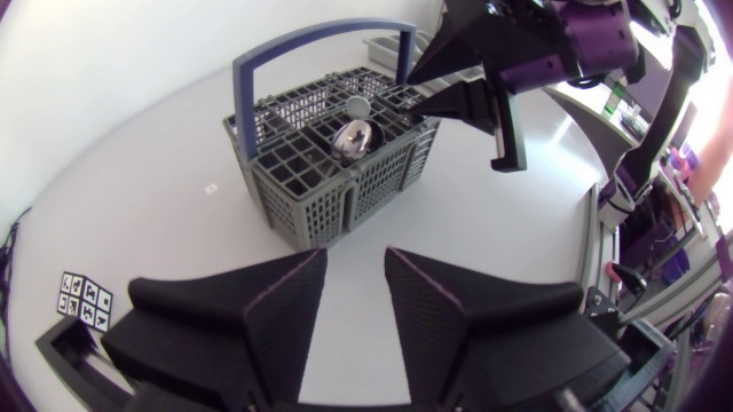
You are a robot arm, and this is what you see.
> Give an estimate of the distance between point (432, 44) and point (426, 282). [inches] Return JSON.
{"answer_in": 8.0}
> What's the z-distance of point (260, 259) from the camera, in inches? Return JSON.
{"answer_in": 10.9}
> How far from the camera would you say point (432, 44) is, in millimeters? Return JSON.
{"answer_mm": 194}
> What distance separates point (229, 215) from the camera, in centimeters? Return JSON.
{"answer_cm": 30.9}
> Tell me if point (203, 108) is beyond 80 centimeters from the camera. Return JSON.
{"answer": false}
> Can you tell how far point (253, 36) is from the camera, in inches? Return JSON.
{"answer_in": 23.6}
